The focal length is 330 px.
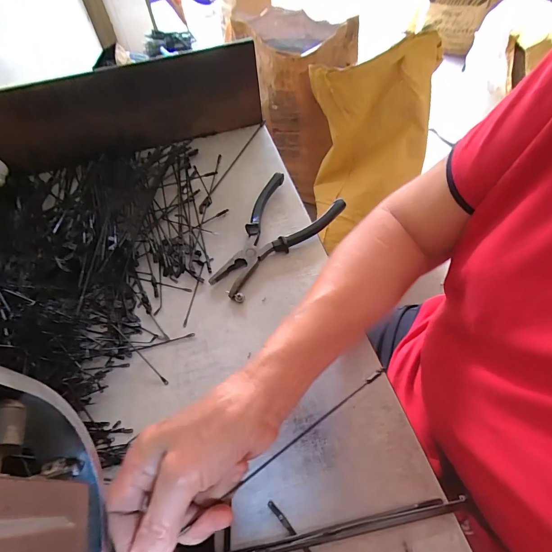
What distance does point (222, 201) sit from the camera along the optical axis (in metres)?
0.430

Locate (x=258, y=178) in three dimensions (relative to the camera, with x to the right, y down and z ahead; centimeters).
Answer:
(-2.3, -13.2, 45.2)

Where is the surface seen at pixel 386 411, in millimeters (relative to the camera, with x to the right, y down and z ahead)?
(94, 116, 284)

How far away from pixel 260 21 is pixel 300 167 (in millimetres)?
455

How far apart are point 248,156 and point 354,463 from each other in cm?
39.0

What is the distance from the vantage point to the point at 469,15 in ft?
6.737

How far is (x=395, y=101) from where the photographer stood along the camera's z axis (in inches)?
35.17

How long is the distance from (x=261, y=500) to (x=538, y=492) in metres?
0.182

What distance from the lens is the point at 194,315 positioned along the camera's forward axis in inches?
13.60

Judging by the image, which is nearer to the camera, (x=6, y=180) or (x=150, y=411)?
(x=150, y=411)

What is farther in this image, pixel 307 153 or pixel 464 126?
pixel 464 126

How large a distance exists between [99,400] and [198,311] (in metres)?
0.119

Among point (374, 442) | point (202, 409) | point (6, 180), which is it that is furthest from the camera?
point (6, 180)

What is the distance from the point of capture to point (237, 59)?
1.531ft

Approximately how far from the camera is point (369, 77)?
825 mm

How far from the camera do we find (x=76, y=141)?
455mm

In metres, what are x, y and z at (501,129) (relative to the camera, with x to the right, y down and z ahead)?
(0.149, -0.097, 0.221)

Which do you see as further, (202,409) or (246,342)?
(246,342)

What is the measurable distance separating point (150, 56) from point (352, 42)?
103.1 cm

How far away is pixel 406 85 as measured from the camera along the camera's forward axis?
0.861m

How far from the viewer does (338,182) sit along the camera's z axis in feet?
3.829

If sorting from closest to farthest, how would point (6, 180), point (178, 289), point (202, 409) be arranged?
1. point (202, 409)
2. point (178, 289)
3. point (6, 180)

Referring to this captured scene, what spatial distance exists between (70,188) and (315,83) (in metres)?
0.709
